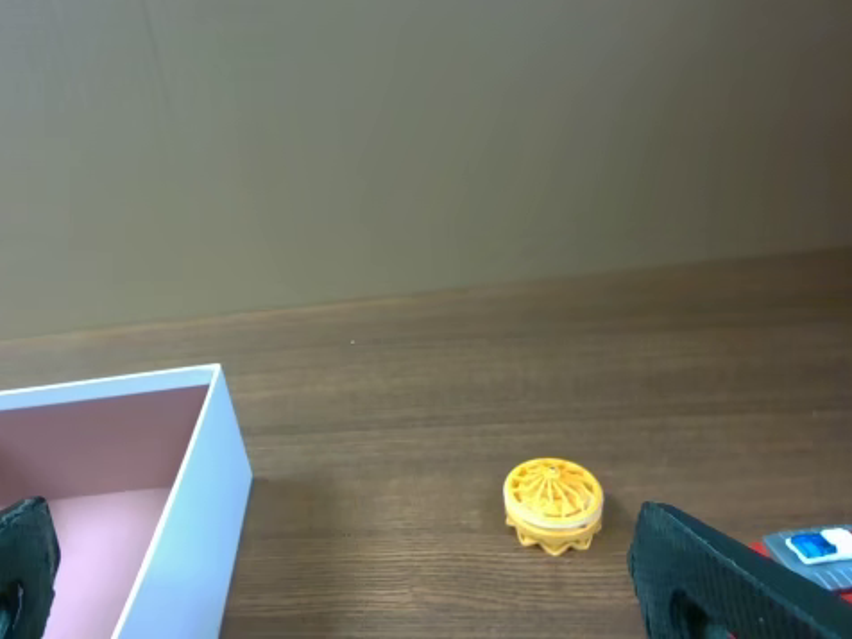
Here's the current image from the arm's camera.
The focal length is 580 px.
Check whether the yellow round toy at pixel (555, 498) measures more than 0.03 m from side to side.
yes
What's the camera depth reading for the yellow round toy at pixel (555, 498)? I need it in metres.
0.309 m
